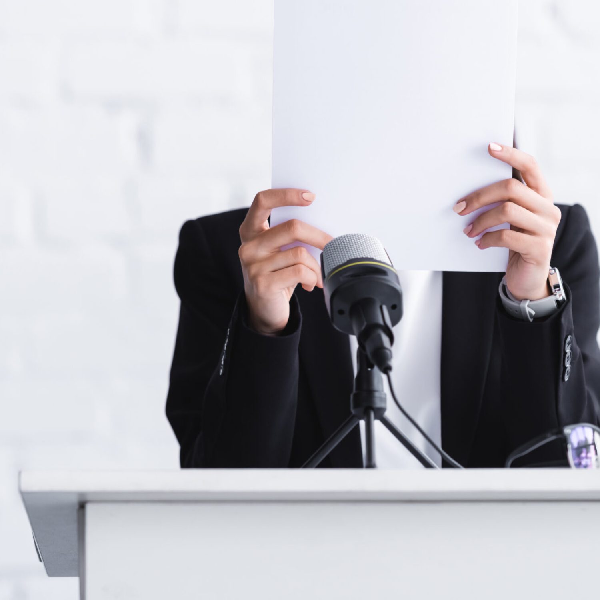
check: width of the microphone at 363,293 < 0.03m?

Nope.

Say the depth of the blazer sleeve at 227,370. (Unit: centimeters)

The depth is 123.1cm.

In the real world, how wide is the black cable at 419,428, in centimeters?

Approximately 0.3cm.

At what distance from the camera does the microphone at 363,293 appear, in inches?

Depth: 34.7in.

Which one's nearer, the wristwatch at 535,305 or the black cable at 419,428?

The black cable.

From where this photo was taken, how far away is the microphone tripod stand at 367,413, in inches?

Its depth is about 35.1in.

